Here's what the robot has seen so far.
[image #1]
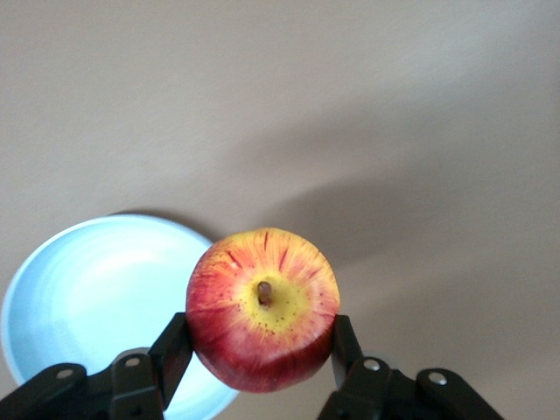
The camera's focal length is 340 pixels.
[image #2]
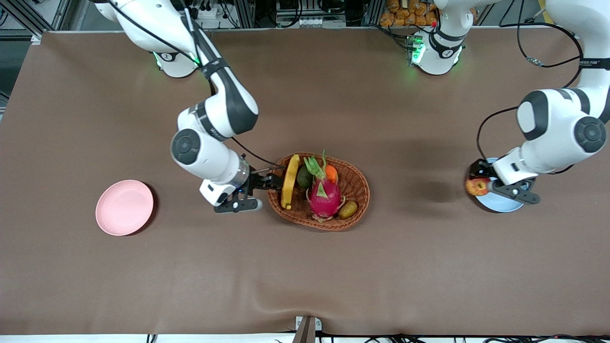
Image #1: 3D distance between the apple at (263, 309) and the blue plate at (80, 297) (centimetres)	23
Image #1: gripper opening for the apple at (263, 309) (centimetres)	6
